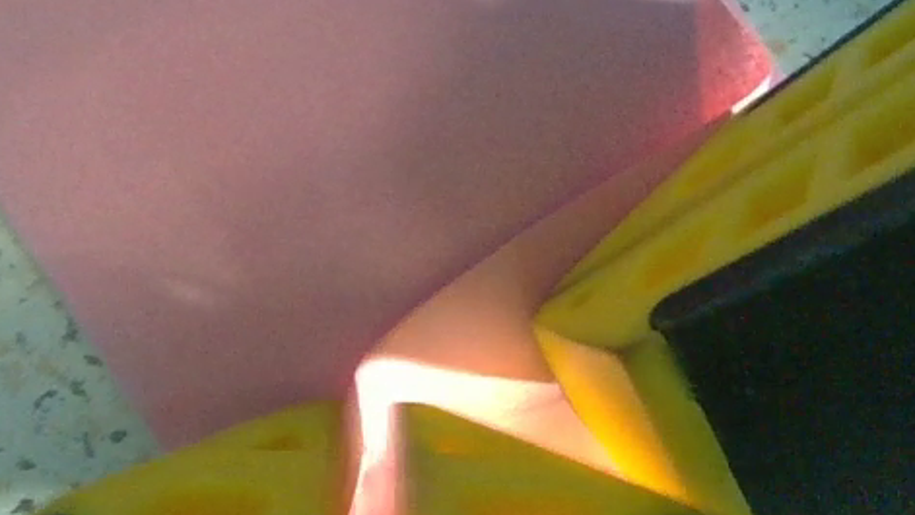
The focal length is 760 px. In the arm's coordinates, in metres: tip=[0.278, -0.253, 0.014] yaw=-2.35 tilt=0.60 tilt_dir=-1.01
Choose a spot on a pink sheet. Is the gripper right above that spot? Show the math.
Pink sheet: pixel (280, 0)
Where the gripper would land: (363, 440)
Gap right in the picture: about -0.012 m
Gap up in the picture: about 0.056 m
Picture right, in the arm's axes = (cos(yaw), sin(yaw)) = (cos(-2.35), sin(-2.35)) = (-0.703, -0.711)
Picture up, in the arm's axes = (-sin(yaw), cos(yaw)) = (0.711, -0.703)
Move = gap right * picture right + gap up * picture up = -0.012 * (-0.703, -0.711) + 0.056 * (0.711, -0.703) = (0.048, -0.031) m
New position = tip + move = (0.278, -0.253) + (0.048, -0.031) = (0.326, -0.284) m
Length of the move = sqrt(0.048^2 + (-0.031)^2) = 0.057 m
Lined up (within 0.02 m)? 0.057 >= 0.02, so no
